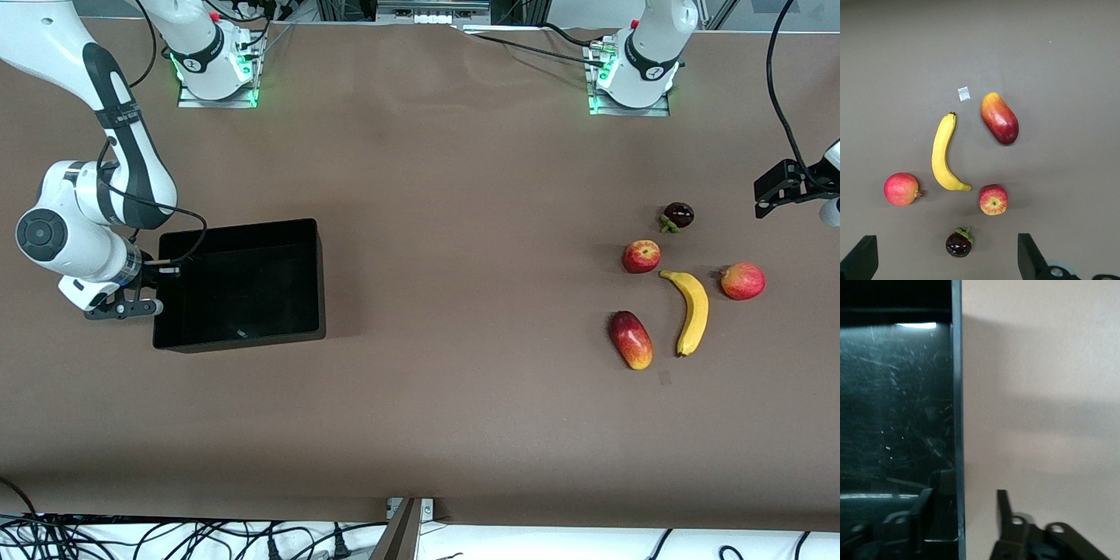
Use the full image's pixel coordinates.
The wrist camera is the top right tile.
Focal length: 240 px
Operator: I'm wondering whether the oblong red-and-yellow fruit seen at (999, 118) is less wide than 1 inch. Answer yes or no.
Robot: No.
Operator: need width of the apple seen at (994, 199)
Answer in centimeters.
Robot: 6.3 centimeters.
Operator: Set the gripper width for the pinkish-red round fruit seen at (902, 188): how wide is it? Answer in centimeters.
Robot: 7.9 centimeters.
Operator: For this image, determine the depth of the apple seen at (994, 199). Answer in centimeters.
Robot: 52.1 centimeters.
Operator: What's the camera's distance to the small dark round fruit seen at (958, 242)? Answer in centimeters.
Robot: 54.1 centimeters.
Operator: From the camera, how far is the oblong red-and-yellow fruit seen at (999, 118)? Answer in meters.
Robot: 0.507 meters.
